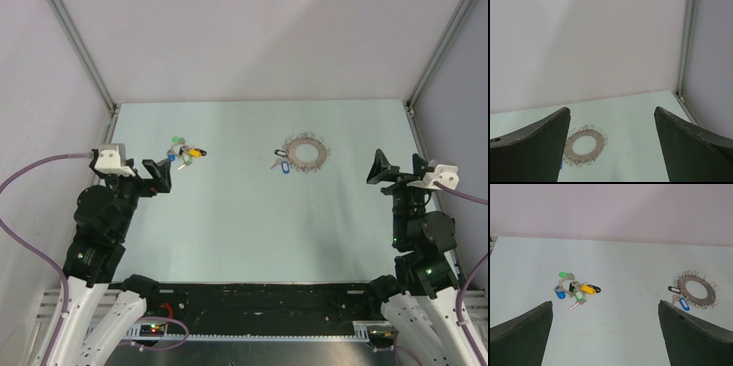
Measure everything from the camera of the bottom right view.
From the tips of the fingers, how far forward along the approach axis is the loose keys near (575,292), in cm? Close to 24.7 cm.
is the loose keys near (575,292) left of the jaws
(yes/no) Yes
